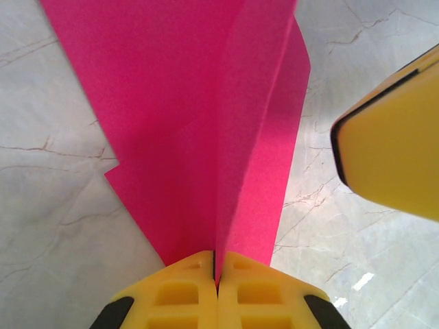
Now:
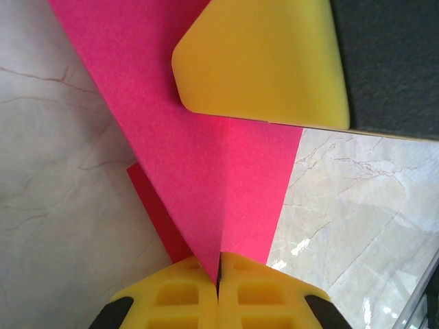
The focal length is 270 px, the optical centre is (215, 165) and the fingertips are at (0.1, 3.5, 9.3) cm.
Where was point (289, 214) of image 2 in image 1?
[294, 257]
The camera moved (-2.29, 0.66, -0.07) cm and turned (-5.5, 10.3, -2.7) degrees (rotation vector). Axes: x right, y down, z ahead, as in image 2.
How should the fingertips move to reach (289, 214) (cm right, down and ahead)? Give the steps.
Match in image 1: (294, 257)
Lens distortion: small
With the camera's turn undone = (294, 257) rotated by (5.5, -10.3, 2.7) degrees = (238, 229)
Disparity in x = 238 − 289 = -51 px
Pixels from centre = 238 − 215 = 23 px
Depth = (focal length × move right − pixels from centre × move ahead) / disparity = (270 × (-2.29) − 23 × (-0.07)) / (-51) = (-618.3 − (-1.61)) / (-51) = -616.69 / (-51) = 12.1 cm
Right of the camera = (x − centre x) × depth / focal length = (289 − 215) × 12.1 / 270 = 3.3 cm
Down from the camera = (y − centre y) × depth / focal length = (214 − 165) × 12.1 / 270 = 2.2 cm
From the fingertips = (right, down, depth) − fingertips = (3.3, 2.2, 12.1) − (0.1, 3.5, 9.3) = (3.2, -1.3, 2.8) cm
Between the fingers? no
